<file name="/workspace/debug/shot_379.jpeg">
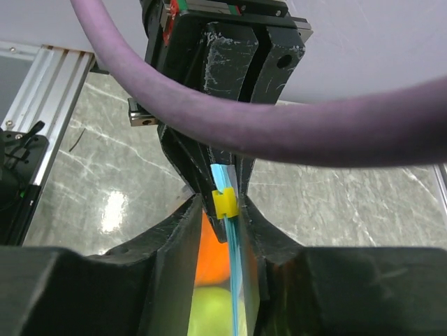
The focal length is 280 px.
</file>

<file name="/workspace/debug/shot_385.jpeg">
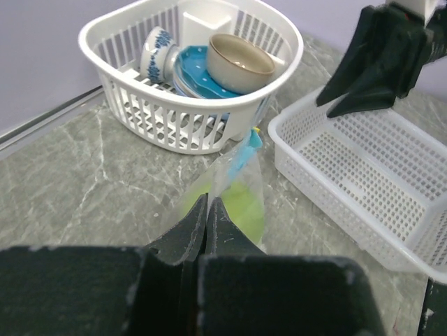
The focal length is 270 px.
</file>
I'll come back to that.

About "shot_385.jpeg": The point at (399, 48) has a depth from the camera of 286 mm.
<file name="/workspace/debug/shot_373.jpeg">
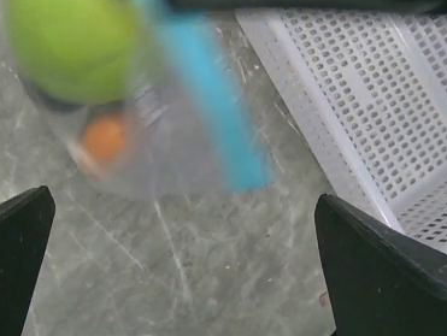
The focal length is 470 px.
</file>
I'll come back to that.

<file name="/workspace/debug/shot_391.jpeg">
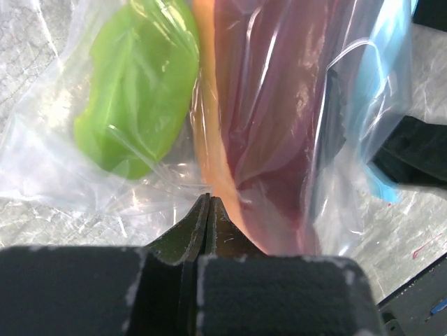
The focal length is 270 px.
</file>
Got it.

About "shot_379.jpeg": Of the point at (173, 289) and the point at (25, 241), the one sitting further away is the point at (25, 241).
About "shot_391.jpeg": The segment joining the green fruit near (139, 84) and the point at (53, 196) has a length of 95 mm.
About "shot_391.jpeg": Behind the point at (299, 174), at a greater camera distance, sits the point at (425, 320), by 124 mm.
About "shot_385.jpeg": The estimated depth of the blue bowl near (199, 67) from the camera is 566 mm.
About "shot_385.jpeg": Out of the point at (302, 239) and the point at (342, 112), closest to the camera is the point at (342, 112).
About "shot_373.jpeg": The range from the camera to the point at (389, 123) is 541 mm.
